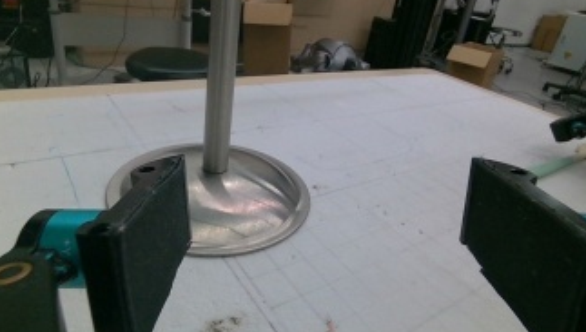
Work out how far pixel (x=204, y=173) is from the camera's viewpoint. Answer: 28.9 cm
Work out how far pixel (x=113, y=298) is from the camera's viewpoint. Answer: 6.5 cm
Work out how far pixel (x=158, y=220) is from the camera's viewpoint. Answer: 7.8 cm
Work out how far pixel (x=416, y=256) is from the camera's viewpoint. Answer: 26.6 cm
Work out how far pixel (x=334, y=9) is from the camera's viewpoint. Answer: 294.8 cm
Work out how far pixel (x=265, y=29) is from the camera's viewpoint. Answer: 216.1 cm
